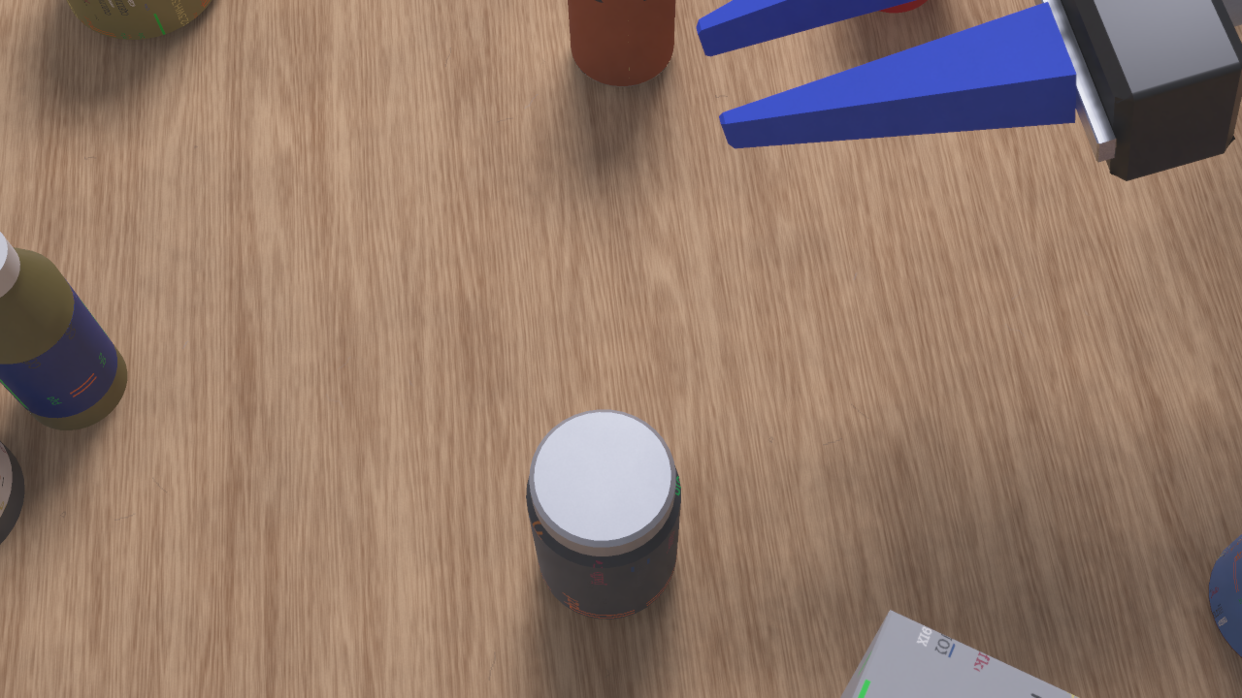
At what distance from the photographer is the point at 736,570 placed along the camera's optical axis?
2.114 feet

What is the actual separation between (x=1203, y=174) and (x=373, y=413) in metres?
0.42

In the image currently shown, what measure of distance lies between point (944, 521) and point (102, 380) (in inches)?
14.93

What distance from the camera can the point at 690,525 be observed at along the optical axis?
653mm

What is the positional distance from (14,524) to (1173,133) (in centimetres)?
50.4

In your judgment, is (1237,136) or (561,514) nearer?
(561,514)

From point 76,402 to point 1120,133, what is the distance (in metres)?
0.45

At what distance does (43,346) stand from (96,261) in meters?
0.11

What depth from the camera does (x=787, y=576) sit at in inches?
25.31

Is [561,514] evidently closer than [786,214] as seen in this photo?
Yes

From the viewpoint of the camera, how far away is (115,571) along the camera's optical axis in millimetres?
647

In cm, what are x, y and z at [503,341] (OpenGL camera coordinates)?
(-5.5, 0.3, -69.3)

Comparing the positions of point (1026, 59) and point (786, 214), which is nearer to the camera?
point (1026, 59)

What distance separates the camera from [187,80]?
759mm

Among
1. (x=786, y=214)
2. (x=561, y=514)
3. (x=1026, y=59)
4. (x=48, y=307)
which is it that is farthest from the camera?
(x=786, y=214)

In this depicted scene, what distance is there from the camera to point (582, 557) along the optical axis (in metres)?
0.56

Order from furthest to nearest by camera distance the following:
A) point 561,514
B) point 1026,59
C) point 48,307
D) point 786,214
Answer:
point 786,214 → point 48,307 → point 561,514 → point 1026,59

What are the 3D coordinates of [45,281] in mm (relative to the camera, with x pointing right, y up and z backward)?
(-235, 27, -603)

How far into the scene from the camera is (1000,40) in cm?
46.7

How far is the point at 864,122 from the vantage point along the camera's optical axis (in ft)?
1.58

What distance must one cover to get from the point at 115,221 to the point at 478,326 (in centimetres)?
18.9

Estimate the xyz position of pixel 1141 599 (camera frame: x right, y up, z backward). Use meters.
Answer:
(0.224, -0.108, -0.637)

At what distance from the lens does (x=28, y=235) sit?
0.72 m
